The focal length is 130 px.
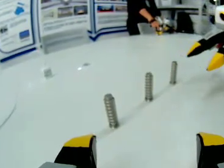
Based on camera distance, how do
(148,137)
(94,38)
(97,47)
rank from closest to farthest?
(148,137) → (97,47) → (94,38)

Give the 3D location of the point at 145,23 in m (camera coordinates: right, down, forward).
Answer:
(0.363, -0.713, 1.371)

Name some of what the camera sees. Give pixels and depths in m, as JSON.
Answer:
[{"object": "springs", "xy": [110, 110], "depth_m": 0.186}]

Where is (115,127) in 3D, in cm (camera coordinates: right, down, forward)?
(0.3, 6.9, 20.1)

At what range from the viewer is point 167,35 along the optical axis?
118.0 cm

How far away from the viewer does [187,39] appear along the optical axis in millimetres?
949

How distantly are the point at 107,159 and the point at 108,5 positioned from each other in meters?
2.538

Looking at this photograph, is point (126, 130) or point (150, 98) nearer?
point (126, 130)

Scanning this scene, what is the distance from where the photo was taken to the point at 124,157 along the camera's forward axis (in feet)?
0.490

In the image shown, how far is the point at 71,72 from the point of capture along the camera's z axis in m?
0.459

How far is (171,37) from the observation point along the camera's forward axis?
3.479ft

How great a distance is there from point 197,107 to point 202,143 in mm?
157

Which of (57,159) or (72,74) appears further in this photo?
(72,74)

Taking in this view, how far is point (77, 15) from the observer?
6.310 ft

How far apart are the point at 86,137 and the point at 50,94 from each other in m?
0.265

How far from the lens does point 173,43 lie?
0.797 metres

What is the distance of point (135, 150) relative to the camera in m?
0.157

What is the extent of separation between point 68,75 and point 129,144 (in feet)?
1.099
